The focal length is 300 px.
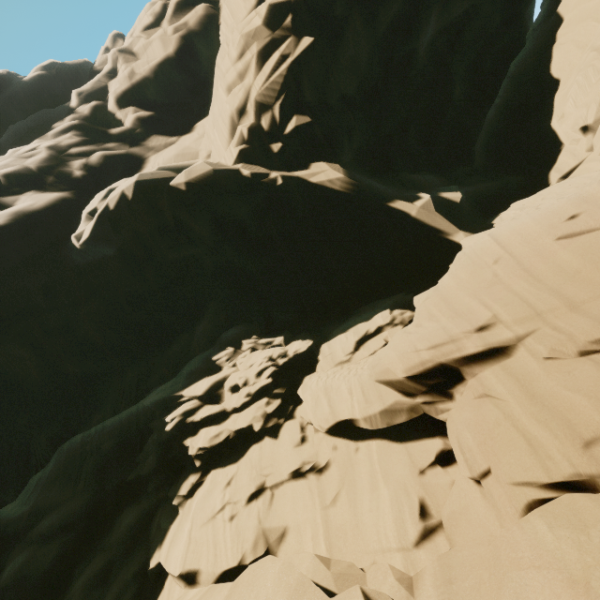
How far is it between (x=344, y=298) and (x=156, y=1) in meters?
45.6

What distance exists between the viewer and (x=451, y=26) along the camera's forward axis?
21688 millimetres

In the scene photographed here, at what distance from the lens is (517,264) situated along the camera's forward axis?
943 cm

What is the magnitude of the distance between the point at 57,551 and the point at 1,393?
13.2 m

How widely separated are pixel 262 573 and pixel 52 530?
15948mm

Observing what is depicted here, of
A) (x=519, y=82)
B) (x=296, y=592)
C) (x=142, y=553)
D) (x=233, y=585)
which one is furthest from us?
(x=519, y=82)

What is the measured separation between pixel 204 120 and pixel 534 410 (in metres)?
34.0

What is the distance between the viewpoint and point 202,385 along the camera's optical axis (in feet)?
48.1

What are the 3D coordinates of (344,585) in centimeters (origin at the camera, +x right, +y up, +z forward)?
(64, -409, 430)

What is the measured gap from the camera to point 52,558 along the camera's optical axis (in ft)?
42.1

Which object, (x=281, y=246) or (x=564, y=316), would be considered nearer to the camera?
(x=564, y=316)

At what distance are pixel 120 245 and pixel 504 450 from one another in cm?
2269

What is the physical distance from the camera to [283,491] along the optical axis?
10156 millimetres

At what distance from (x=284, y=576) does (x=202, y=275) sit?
63.5ft

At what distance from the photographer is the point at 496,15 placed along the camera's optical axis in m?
22.8

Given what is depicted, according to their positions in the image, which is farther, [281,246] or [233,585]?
[281,246]

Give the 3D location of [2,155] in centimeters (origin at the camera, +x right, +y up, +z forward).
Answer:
(-3218, 1566, 3244)

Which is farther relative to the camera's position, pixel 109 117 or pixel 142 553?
pixel 109 117

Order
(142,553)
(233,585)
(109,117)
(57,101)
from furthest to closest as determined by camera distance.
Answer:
(57,101), (109,117), (142,553), (233,585)

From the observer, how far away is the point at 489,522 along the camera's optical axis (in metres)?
6.90

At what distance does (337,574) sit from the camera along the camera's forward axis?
4.53 m

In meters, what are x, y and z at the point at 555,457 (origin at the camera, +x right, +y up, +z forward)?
(5.32, -3.27, 6.25)

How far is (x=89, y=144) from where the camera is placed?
105 ft
